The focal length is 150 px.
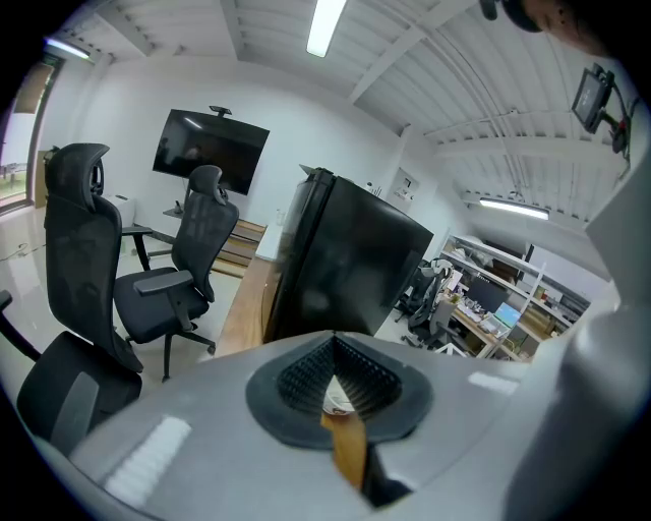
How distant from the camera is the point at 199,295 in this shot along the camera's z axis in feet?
2.361

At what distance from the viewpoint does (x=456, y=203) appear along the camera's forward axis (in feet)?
8.204

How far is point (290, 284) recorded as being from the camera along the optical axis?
0.333m

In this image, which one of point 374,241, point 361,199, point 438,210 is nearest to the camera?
point 361,199

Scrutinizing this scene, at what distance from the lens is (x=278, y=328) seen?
0.372m

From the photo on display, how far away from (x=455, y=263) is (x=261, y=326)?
3.656m

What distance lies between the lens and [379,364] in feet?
0.219

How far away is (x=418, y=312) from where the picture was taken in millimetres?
1480

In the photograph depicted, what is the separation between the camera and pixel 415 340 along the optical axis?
69.01 inches

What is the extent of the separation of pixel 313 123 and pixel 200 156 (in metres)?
1.311

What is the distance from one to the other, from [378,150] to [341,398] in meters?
2.467

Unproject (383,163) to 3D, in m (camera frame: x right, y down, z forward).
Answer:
(0.776, -1.345, 1.891)

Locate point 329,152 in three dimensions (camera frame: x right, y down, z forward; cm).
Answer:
(0.4, -131.9, 167.5)

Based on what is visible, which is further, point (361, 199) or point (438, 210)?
point (438, 210)

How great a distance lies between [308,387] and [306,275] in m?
0.262

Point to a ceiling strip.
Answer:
(322, 25)

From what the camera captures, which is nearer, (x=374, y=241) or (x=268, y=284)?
(x=374, y=241)

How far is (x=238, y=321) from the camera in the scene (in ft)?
1.403
